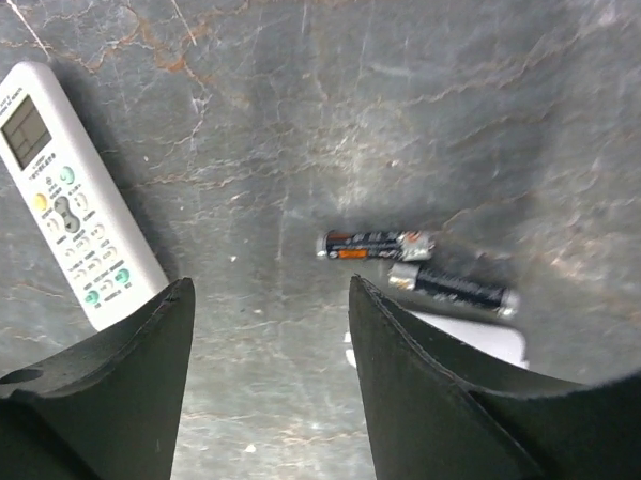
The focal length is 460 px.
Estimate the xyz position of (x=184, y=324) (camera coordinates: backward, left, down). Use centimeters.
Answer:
(-12.7, 3.8, 2.4)

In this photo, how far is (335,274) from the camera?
0.617 ft

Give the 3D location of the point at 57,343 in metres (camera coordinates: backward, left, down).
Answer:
(-0.263, 0.158, 0.063)

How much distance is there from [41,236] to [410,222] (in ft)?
0.676

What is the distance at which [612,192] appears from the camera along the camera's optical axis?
5.86 inches

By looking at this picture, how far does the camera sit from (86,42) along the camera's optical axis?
20.7cm

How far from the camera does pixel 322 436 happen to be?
0.207 meters

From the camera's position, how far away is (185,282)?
0.449 feet

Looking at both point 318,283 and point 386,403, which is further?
point 318,283

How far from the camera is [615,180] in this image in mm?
148

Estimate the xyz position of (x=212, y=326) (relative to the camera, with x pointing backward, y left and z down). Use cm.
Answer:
(-21.7, 5.2, 4.1)

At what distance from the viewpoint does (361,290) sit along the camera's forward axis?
13.2 cm

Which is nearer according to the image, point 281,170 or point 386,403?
point 386,403

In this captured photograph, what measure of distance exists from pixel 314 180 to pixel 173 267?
8.5 cm

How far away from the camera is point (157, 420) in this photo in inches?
3.90

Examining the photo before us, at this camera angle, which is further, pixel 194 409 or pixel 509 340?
pixel 194 409

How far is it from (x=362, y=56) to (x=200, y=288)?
123 millimetres

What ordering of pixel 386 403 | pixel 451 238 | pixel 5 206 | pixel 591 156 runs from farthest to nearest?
pixel 5 206 > pixel 451 238 > pixel 591 156 > pixel 386 403

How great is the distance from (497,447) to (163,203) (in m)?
0.186

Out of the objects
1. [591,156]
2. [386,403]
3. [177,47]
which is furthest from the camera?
[177,47]

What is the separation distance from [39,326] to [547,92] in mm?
286

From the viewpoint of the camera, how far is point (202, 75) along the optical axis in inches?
7.45

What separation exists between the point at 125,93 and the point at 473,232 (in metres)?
0.162
